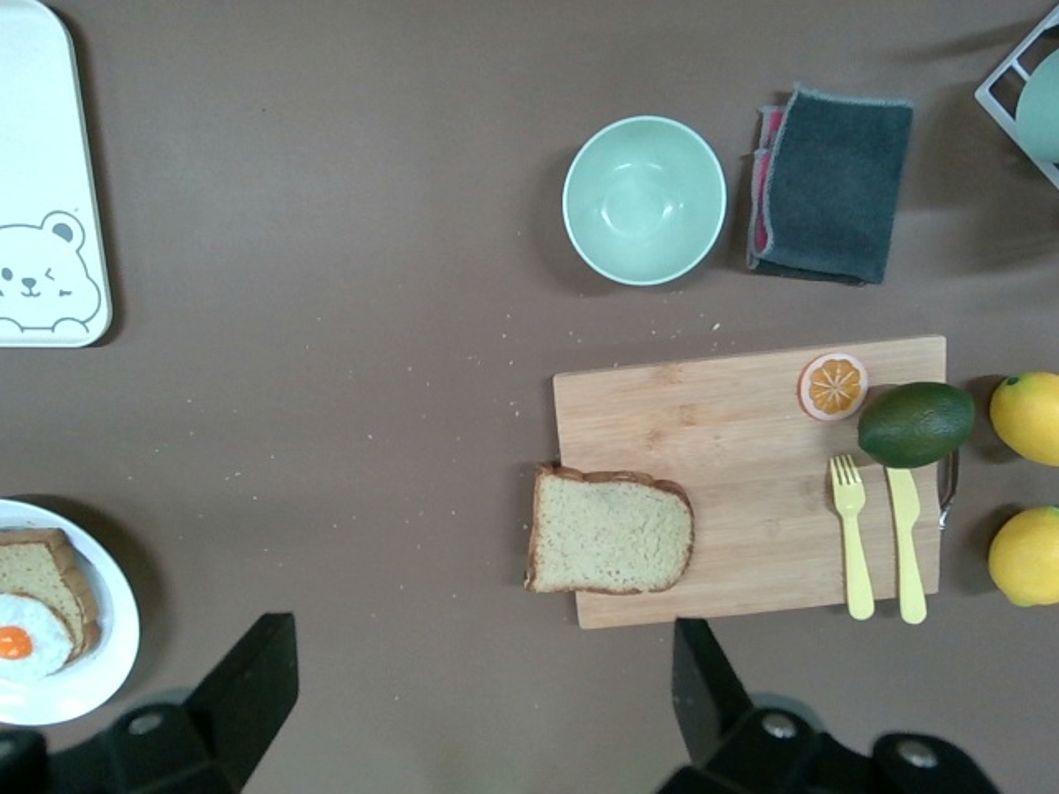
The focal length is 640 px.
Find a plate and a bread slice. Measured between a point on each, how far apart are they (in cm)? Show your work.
Plate: pixel (50, 702), depth ≈ 60.5 cm
Bread slice: pixel (613, 530), depth ≈ 55.4 cm
Gap in the image plane ≈ 55.8 cm
Depth gap = 60.5 - 55.4 = 5.1 cm
Total distance = √(gap in the image plane² + depth gap²) = √(55.8² + 5.1²) = 56.0 cm
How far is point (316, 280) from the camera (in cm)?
54.2
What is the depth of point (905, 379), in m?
0.537
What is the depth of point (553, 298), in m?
0.543
